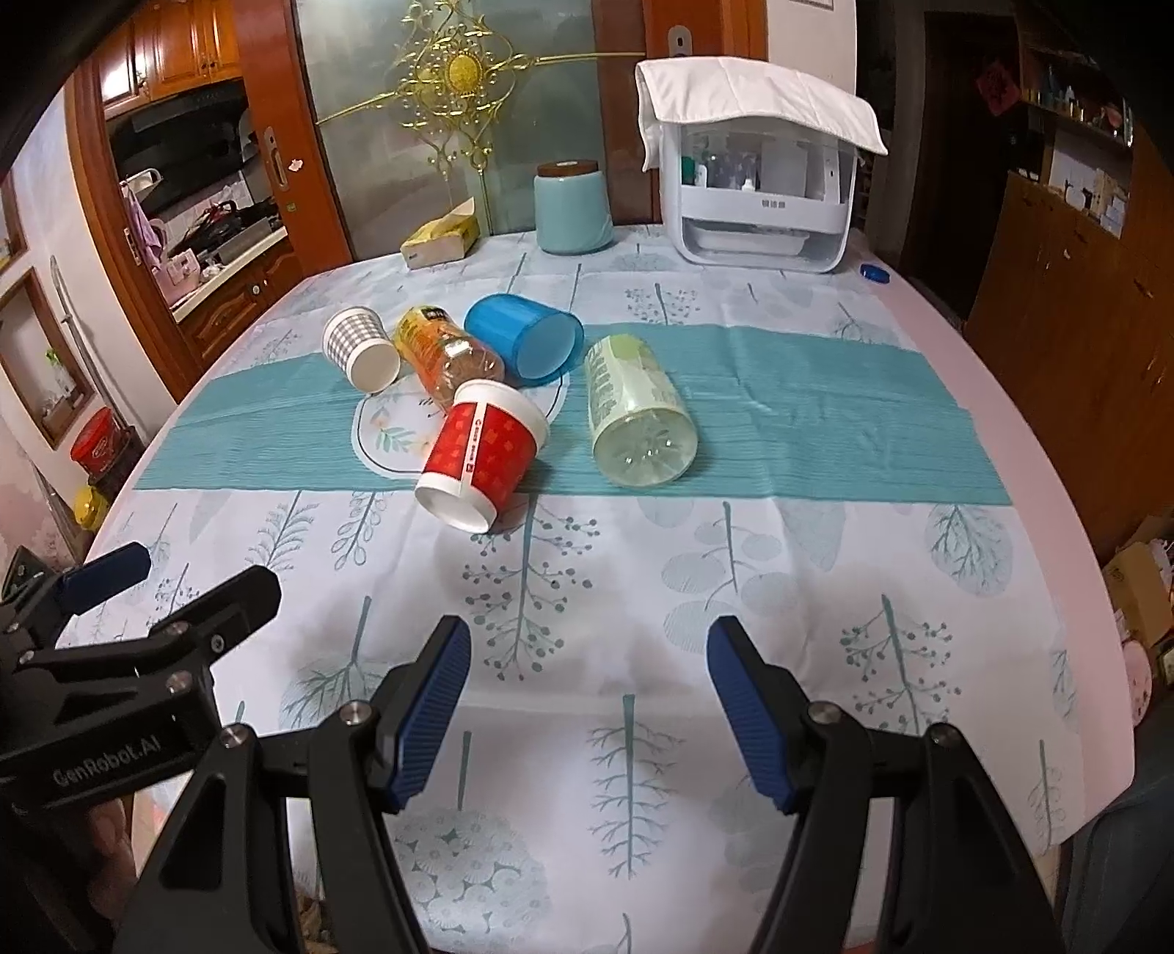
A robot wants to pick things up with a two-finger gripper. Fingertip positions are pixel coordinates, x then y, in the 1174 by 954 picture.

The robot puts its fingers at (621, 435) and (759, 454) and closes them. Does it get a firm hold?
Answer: No

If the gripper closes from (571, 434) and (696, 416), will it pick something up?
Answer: Yes

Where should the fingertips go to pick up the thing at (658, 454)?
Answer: [[569, 404], [698, 413]]

